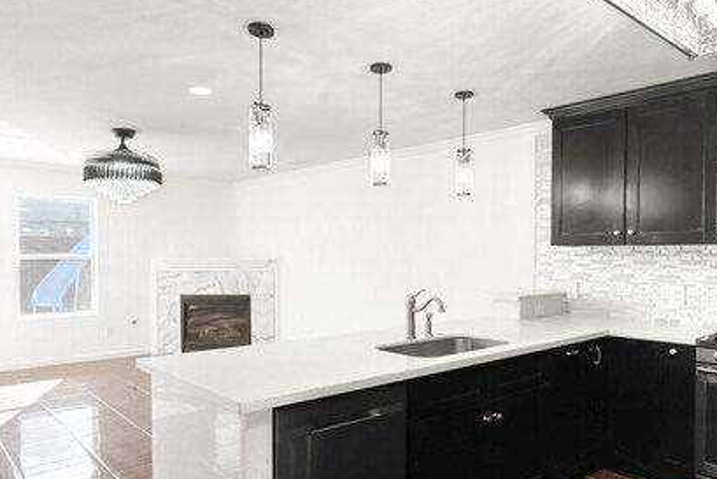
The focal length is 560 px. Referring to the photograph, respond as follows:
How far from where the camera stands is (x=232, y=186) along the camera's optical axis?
798 cm

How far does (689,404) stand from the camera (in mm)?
2893

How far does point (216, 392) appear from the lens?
1.74 metres

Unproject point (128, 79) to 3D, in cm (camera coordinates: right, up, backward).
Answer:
(-133, 92, -335)

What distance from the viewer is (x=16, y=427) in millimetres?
4152

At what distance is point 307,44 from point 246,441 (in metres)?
1.89

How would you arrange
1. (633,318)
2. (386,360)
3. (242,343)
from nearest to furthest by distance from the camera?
(386,360) → (633,318) → (242,343)

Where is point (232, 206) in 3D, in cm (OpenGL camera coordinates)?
(-177, 45, -797)

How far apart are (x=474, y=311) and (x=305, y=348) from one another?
100 inches

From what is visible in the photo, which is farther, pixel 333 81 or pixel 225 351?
pixel 333 81

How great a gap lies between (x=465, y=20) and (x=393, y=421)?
170cm

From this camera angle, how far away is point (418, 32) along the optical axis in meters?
2.62

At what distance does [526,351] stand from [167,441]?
1650mm

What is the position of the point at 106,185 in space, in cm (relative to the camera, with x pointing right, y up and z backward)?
(-179, 38, -406)

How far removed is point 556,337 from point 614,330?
0.56 metres

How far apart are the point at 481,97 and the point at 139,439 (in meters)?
3.27

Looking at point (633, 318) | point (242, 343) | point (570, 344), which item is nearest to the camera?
point (570, 344)

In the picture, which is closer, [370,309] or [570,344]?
[570,344]

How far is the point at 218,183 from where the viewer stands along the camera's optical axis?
787 centimetres

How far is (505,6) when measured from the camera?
7.70 feet

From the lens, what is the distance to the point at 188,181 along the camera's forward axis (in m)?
7.55

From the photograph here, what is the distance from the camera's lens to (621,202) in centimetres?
351

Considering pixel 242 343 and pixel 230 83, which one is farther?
pixel 242 343
